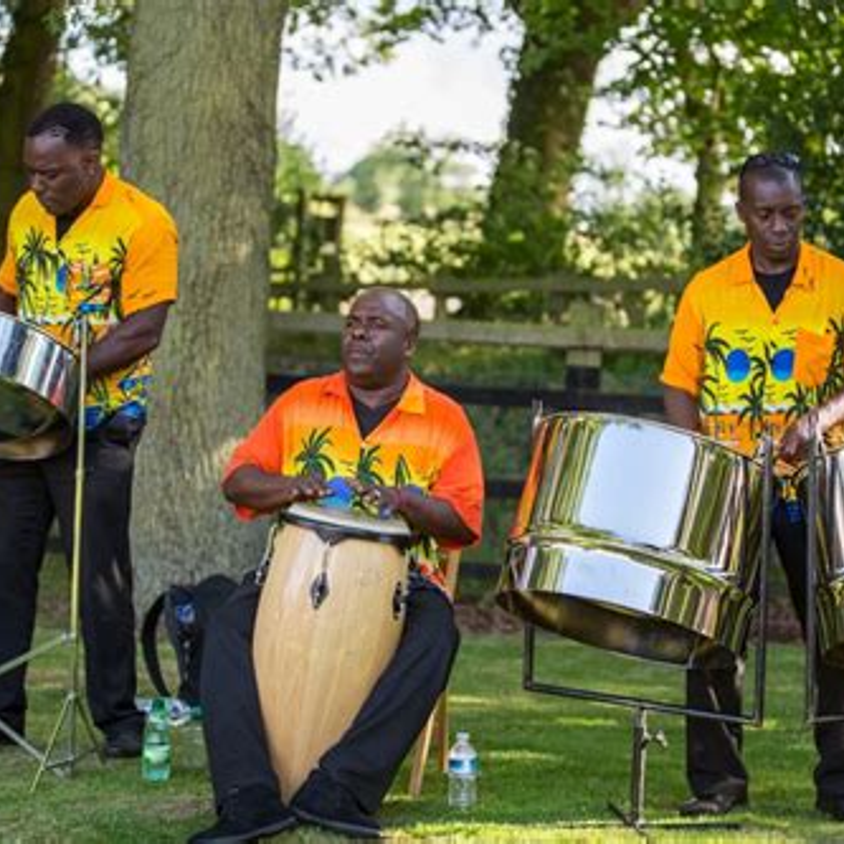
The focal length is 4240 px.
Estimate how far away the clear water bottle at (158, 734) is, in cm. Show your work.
Endpoints: (159, 697), (155, 783)
Actual size ≈ 18.6 cm
Size in pixels = √((159 − 155)² + (783 − 697)²) = 86 px
Distance from the camera = focal length × actual size ÷ size in pixels = 4240 × 18.6 ÷ 86 = 917.0 cm
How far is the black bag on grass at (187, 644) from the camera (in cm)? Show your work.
Endpoints: (223, 574), (183, 702)
Actual size ≈ 30.5 cm
Size in pixels = √((223 − 183)² + (702 − 574)²) = 134 px
Distance from the camera = focal length × actual size ÷ size in pixels = 4240 × 30.5 ÷ 134 = 965.1 cm
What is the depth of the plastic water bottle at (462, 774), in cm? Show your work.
Endpoints: (462, 730), (462, 809)
Actual size ≈ 16.6 cm
Size in pixels = 809 − 730 = 79 px
Distance from the camera = focal length × actual size ÷ size in pixels = 4240 × 16.6 ÷ 79 = 890.9 cm
